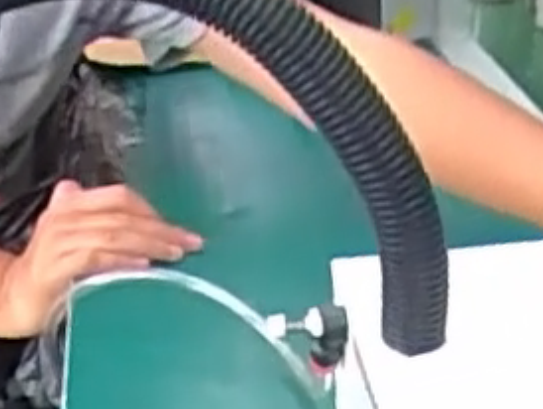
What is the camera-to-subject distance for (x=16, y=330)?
2.815 ft

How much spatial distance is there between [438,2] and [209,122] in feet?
1.029

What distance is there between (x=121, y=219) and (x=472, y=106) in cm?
24.1

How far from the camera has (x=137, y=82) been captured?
1.105m

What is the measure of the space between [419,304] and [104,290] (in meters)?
0.283

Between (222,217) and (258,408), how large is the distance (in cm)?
19.3

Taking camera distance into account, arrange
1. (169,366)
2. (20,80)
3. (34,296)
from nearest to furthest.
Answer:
(169,366) → (34,296) → (20,80)

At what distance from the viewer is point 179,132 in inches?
41.08

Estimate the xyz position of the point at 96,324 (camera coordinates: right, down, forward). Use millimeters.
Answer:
(-102, 70, 713)

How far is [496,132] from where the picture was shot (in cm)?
76.8

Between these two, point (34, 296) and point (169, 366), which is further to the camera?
point (34, 296)

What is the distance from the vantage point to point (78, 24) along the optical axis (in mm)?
948

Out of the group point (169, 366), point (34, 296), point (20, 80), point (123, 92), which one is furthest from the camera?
point (123, 92)

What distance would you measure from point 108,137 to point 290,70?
65.5cm

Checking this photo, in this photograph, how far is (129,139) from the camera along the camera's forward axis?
1.084 m

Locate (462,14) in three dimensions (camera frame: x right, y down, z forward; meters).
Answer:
(0.193, -0.191, 1.264)

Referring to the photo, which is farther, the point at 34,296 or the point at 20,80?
the point at 20,80

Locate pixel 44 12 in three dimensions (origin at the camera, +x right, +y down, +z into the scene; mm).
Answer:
(-168, -141, 918)

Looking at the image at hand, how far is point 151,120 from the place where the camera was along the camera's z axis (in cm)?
108.3

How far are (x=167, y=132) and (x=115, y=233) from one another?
0.814 ft

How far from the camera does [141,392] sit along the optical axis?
704 millimetres

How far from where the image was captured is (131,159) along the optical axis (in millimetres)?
1070

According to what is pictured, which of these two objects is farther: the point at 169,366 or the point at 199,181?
the point at 199,181
